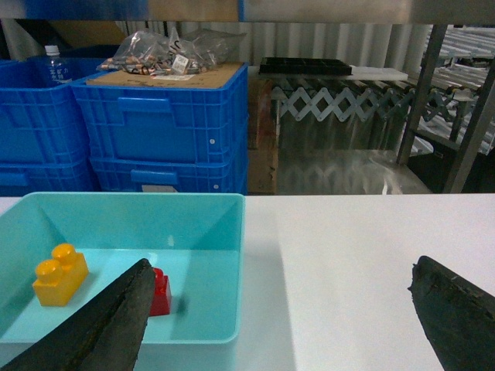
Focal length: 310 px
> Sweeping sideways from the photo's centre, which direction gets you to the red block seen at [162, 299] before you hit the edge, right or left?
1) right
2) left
2)
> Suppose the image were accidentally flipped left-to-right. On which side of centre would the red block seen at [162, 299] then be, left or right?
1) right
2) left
1)
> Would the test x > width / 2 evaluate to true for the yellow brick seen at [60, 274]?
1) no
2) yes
1)
